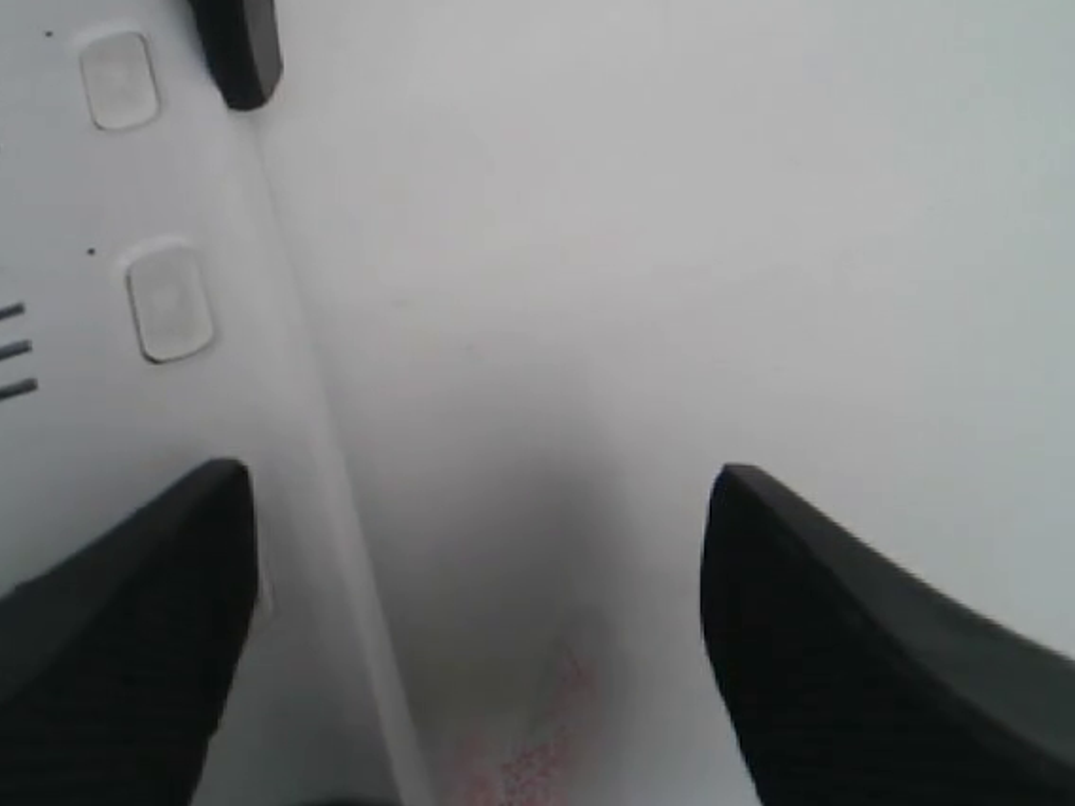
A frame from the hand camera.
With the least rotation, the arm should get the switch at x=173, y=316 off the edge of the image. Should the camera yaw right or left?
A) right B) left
A) right
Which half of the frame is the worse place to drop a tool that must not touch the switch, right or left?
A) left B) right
A) left
